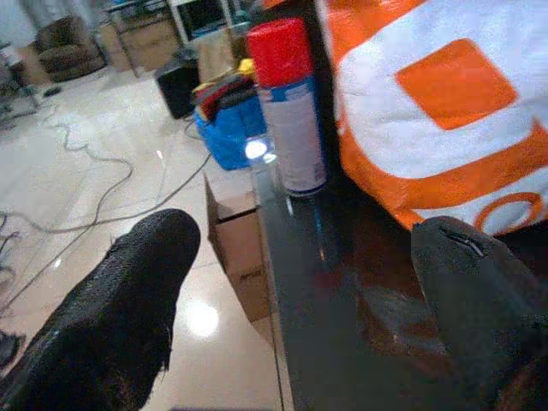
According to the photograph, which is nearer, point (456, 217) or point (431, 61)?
point (431, 61)

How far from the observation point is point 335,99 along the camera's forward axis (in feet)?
1.121

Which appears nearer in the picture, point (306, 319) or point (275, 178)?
point (306, 319)

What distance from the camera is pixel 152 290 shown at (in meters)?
0.073

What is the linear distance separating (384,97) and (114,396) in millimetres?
262

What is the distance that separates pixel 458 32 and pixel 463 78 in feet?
0.096

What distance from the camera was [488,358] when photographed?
0.066 meters

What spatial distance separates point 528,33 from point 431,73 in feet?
0.187

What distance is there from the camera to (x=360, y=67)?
0.272 meters

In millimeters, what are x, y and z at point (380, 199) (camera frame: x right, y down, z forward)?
(100, -5, 335)

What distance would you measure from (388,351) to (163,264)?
0.250 m

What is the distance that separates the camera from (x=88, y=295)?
2.47 inches

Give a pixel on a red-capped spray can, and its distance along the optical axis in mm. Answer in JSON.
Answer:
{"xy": [288, 108], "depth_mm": 372}

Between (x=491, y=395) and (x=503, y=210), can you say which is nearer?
(x=491, y=395)

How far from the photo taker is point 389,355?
273 mm

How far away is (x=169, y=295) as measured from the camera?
0.081 m

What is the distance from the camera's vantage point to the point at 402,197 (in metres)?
0.310

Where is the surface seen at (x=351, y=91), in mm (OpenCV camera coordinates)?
(63, -97, 294)
